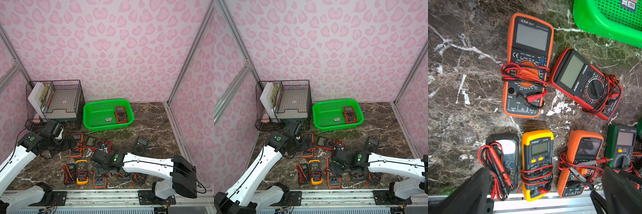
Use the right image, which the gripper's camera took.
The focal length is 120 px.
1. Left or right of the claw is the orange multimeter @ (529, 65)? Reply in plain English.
The orange multimeter @ (529, 65)? left.
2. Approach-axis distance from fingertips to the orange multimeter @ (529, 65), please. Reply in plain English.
16.6 centimetres from the fingertips.
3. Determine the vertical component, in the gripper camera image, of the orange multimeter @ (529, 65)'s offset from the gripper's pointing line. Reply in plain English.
5.2 centimetres up.
